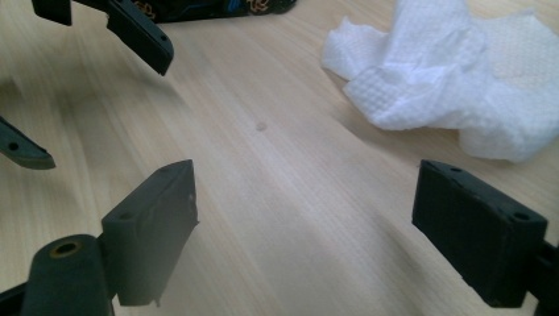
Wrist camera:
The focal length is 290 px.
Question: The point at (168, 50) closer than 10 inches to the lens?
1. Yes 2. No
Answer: 1.

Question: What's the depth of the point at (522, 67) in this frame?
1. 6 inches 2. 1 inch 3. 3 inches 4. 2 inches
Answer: 1.

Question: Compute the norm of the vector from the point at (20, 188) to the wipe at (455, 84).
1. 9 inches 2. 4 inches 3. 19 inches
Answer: 1.

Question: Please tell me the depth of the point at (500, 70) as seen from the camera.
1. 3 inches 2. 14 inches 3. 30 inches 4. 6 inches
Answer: 4.

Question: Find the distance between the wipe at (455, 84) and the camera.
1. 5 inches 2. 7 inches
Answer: 1.

